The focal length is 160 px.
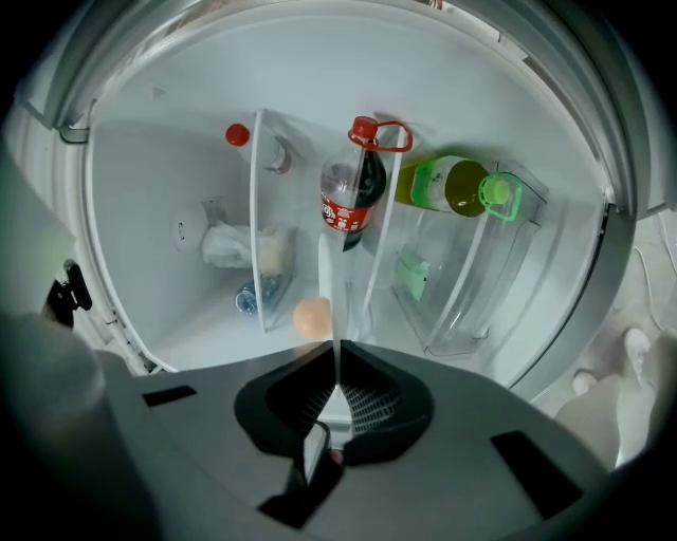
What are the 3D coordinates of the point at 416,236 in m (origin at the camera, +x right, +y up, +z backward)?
(0.248, 0.099, -0.476)

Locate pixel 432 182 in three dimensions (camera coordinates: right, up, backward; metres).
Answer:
(0.144, 0.131, -0.209)

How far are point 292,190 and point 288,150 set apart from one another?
154 millimetres

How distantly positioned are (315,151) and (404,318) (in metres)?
0.51

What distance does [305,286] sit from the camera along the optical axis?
51.2cm

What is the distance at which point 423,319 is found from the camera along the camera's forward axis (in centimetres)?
42.7

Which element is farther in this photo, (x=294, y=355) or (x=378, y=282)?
(x=378, y=282)

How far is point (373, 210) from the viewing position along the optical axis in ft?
0.87

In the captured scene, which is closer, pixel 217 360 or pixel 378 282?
pixel 217 360

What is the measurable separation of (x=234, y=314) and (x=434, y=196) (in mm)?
487

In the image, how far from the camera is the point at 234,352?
0.26 metres

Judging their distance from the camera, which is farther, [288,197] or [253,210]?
[288,197]

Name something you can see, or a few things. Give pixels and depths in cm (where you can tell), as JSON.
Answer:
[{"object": "cola bottle", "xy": [352, 190], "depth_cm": 22.2}, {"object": "plate", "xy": [324, 280]}, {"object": "red-capped bottle", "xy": [240, 136], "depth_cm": 16.9}, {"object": "egg", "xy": [312, 318], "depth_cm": 13.7}]

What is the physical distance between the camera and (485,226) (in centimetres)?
22.6

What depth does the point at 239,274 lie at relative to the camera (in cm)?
50.5

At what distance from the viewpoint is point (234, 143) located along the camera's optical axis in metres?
0.17

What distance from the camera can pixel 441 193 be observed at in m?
0.20

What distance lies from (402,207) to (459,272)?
0.27 meters
